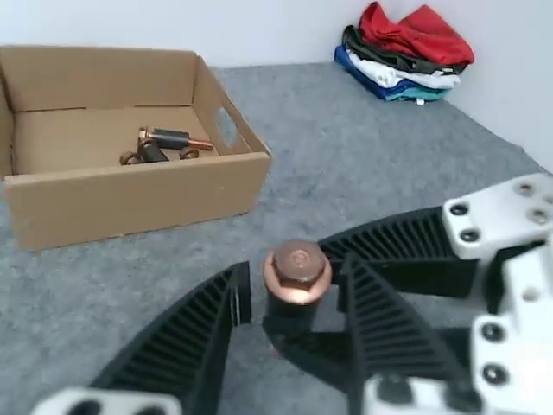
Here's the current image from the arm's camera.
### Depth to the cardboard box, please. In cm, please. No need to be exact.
Approximately 41 centimeters.

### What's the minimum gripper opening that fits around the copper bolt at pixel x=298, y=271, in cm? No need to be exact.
It's about 2 centimeters across.

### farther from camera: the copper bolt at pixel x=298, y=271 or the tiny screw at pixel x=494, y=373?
The copper bolt is the more distant one.

